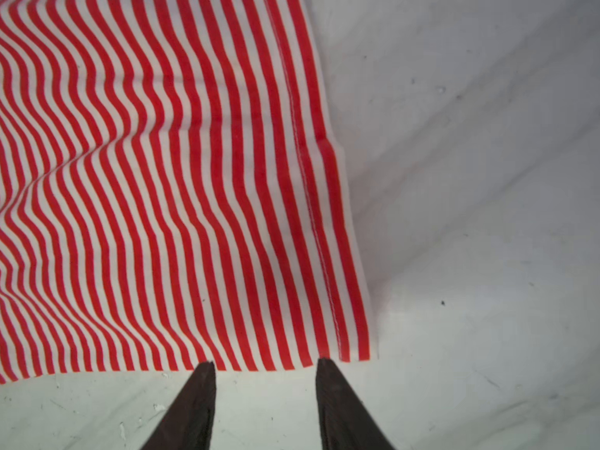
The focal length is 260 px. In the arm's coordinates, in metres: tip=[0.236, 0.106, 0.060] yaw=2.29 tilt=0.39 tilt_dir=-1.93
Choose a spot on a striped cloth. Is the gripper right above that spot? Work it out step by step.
Striped cloth: at (124, 220)
Going straight down, the gripper lands at: (276, 315)
Offset right in the picture ≈ -0.084 m
Offset up in the picture ≈ 0.047 m
Picture right, in the arm's axes = (cos(yaw), sin(yaw)) = (cos(2.29), sin(2.29)) = (-0.659, 0.752)
Picture up, in the arm's axes = (-sin(yaw), cos(yaw)) = (-0.752, -0.659)
Move = offset right × picture right + offset up × picture up = -0.084 × (-0.659, 0.752) + 0.047 × (-0.752, -0.659) = (0.020, -0.094) m
Target = tip + move = (0.236, 0.106) + (0.020, -0.094) = (0.256, 0.012) m
Distance to move = √(0.020² + (-0.094)²) = 0.096 m
Lined up (within 0.02 m)? 0.096 ≥ 0.02, so no
